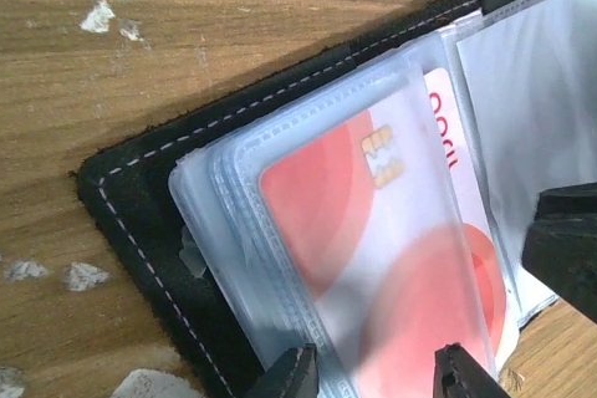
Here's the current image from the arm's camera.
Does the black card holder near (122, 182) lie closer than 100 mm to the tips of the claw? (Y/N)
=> Y
